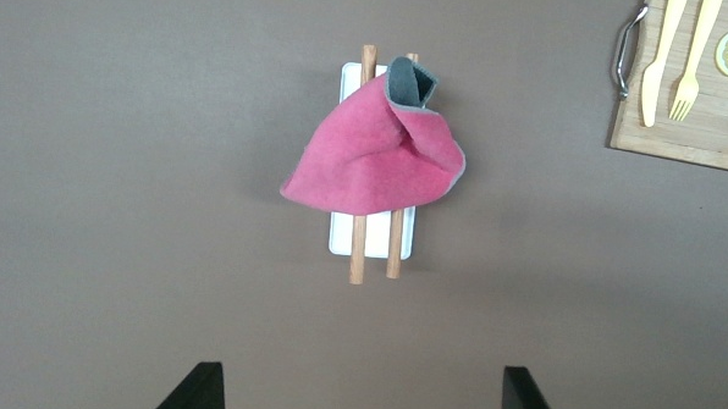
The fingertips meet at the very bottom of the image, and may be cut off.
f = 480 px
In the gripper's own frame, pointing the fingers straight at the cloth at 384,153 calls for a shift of 0.001 m left and 0.096 m up.
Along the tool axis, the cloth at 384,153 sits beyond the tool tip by 0.333 m.
